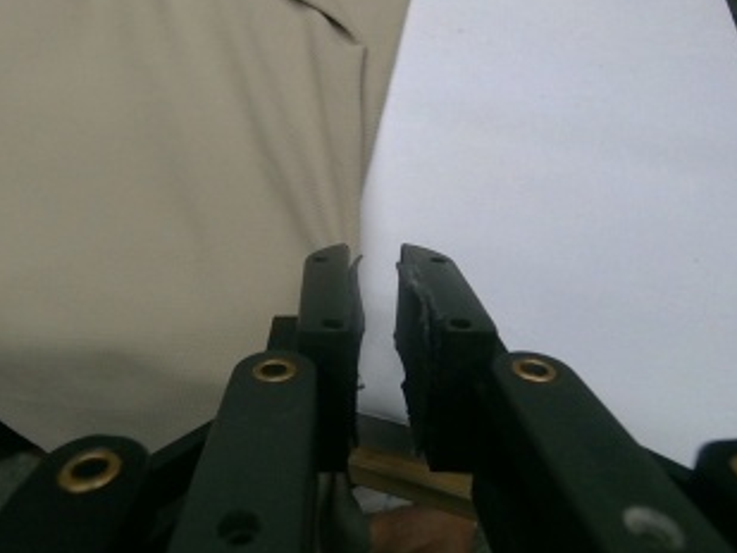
Give me the range from the camera to point (x=587, y=315). Reply in plain English.
The distance from the camera to point (x=587, y=315) is 139 millimetres.
Give me the range from the camera to point (x=580, y=58). Reply in plain English.
The distance from the camera to point (x=580, y=58) is 216 millimetres.
Give me the range from the camera to point (x=401, y=230). Reply in plain English.
The distance from the camera to point (x=401, y=230) is 158 millimetres.
